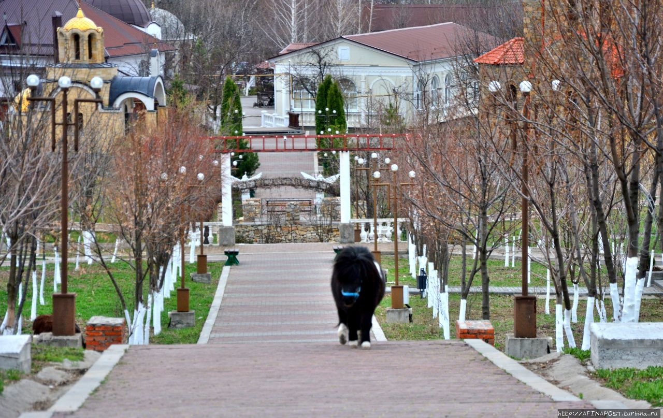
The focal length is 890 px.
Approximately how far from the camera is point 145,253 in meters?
32.5

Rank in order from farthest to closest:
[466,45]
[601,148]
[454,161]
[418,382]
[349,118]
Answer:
1. [349,118]
2. [466,45]
3. [454,161]
4. [601,148]
5. [418,382]

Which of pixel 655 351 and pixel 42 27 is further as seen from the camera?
pixel 42 27

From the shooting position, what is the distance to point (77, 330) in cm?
1442

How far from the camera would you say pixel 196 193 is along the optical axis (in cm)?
2281

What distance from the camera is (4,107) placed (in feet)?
59.3

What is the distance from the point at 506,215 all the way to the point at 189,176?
8.36m

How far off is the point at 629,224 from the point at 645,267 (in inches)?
56.2

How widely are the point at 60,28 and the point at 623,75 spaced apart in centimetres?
3419

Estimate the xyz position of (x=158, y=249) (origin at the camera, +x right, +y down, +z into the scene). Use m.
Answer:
(-4.00, 0.95, 20.66)

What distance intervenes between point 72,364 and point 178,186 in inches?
422

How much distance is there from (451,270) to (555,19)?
19685 mm

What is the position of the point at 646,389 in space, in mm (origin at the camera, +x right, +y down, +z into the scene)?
(3051, 1748, 8664)

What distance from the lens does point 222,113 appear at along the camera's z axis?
50.5 meters

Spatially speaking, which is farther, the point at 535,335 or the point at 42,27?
the point at 42,27

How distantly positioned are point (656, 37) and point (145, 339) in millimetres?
11778

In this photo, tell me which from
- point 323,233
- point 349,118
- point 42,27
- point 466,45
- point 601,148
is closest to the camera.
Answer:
point 601,148

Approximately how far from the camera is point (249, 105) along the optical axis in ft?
258

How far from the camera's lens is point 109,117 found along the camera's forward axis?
1159 inches

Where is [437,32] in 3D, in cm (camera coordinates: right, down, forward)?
(759, -1260, 6375)

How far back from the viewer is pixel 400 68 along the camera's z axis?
193 feet

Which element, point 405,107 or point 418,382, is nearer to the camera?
point 418,382

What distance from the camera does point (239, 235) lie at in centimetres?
3928
